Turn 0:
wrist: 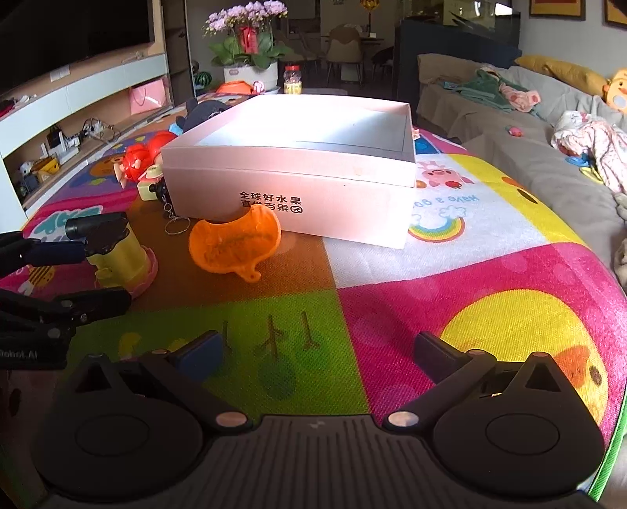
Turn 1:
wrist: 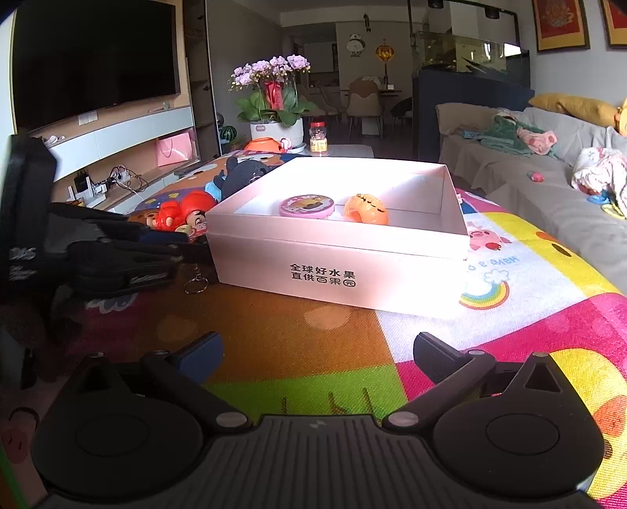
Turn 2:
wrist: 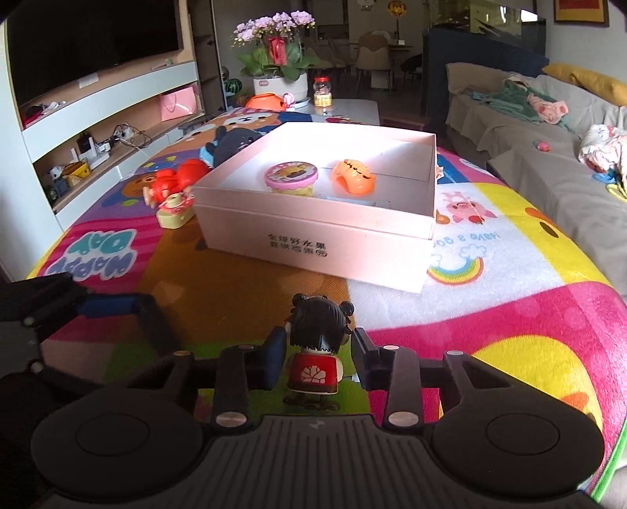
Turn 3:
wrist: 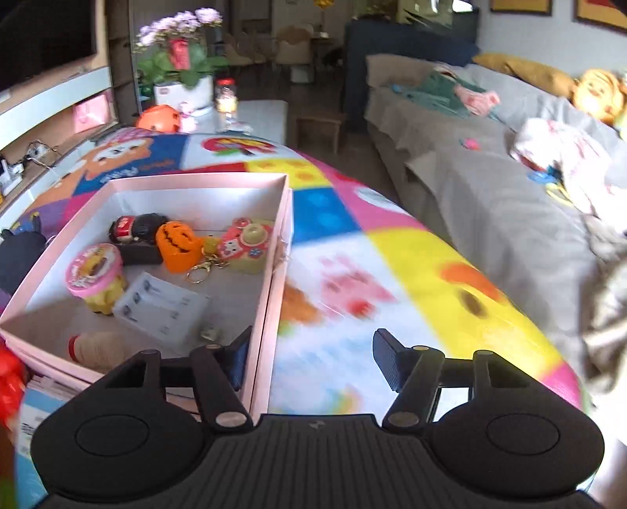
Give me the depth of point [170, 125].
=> 72.1 centimetres.
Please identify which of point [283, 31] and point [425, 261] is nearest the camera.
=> Point [425, 261].
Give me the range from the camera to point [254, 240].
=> 23.2 centimetres.
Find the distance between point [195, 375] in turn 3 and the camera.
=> 7.4 centimetres.
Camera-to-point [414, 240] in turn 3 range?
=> 28.1 centimetres.
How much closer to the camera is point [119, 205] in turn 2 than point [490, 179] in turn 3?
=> 26.6 centimetres.
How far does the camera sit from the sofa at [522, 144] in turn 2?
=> 76.6 centimetres.
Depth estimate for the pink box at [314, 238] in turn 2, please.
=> 21.3 centimetres.
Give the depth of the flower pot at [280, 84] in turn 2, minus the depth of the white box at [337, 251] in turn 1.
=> 89.7 centimetres.
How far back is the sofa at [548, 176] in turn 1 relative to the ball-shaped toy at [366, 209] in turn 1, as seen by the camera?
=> 49.4 centimetres.
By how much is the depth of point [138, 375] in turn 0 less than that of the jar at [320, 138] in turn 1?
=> 119.3 centimetres.
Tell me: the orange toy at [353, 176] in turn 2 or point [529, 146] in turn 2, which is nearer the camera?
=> The orange toy at [353, 176] in turn 2.
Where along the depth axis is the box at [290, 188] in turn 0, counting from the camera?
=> 19.5 centimetres.
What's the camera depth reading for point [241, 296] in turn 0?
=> 17.9 centimetres.
